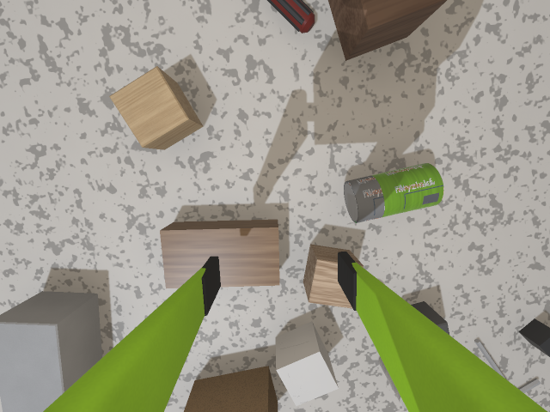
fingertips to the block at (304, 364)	9.7 cm
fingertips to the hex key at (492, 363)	24.2 cm
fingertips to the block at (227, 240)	5.3 cm
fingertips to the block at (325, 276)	5.0 cm
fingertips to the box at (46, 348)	18.1 cm
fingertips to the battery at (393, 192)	9.6 cm
